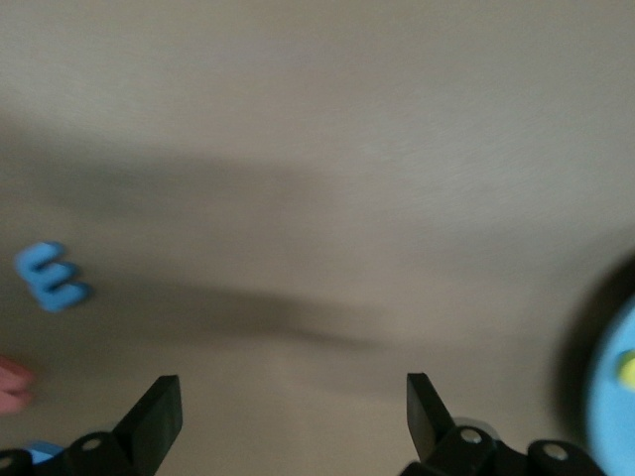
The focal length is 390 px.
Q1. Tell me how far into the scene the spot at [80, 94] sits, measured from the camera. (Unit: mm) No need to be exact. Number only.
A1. 207

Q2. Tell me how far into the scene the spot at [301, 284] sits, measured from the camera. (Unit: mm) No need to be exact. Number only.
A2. 227

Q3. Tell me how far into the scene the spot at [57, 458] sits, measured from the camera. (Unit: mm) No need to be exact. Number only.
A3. 103

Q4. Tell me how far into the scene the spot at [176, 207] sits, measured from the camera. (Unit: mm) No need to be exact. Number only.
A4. 218

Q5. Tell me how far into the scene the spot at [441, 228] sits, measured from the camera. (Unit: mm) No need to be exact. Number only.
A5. 224

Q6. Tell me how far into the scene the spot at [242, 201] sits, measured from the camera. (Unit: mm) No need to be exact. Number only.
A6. 219

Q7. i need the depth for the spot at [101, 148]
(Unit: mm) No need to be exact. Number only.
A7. 212

